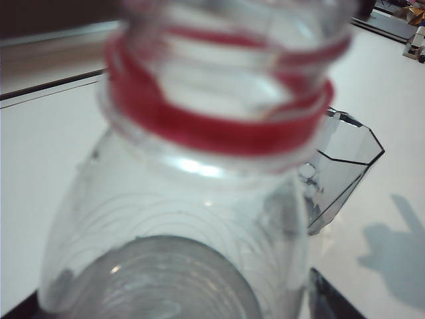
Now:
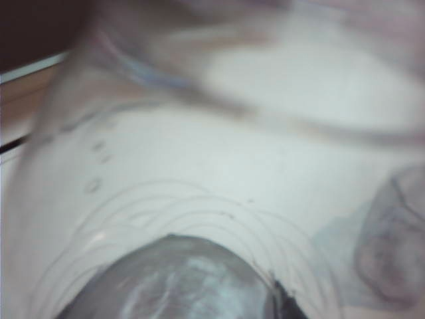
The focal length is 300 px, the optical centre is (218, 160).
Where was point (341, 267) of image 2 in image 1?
[254, 211]
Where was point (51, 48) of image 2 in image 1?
out of view
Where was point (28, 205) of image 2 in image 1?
out of view
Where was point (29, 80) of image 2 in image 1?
out of view
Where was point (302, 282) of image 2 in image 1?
[224, 221]
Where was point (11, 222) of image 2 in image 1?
out of view
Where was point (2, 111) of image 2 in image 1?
out of view
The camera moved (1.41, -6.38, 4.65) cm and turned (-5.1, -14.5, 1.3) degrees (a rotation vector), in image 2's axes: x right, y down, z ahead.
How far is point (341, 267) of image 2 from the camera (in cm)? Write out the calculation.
In image 1: (254, 211)
Lens distortion: small
Without the rotation = (254, 211) rotated by (5.1, 14.5, -1.3) degrees = (335, 184)
Parallax in y = 184 - 267 = -83 px
Pixels from centre = 184 - 160 = 24 px
Depth = (focal length * move down - pixels from centre * move ahead) / parallax = (300 * (-6.38) - 24 * 4.65) / (-83) = (-1914 - 111.6) / (-83) = -2025.6 / (-83) = 24.4 cm
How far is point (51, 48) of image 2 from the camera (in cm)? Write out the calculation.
In image 1: out of view, so can't triangulate
Depth: about 41.9 cm
